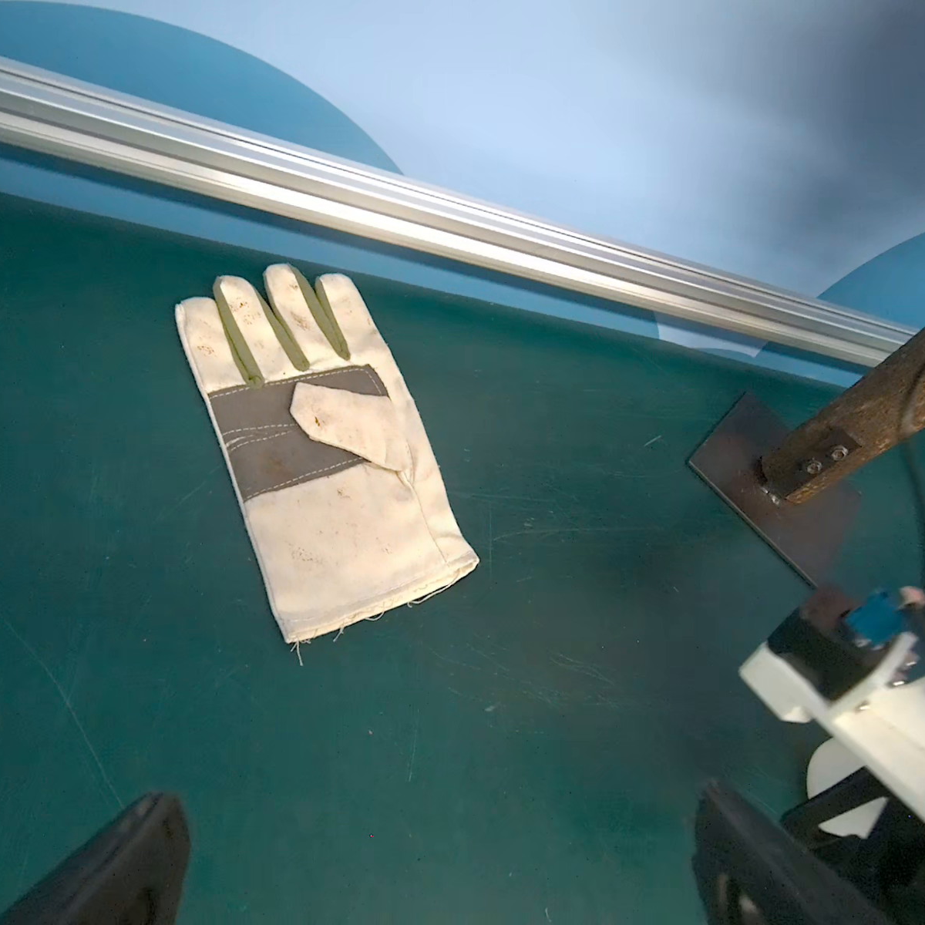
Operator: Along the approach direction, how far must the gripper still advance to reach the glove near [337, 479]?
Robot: approx. 0.230 m
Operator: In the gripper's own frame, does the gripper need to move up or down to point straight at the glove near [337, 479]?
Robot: down
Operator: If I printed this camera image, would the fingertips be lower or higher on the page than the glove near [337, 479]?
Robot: lower
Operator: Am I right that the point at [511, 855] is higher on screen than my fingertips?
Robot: no
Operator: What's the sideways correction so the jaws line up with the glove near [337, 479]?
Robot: 0.064 m to the left
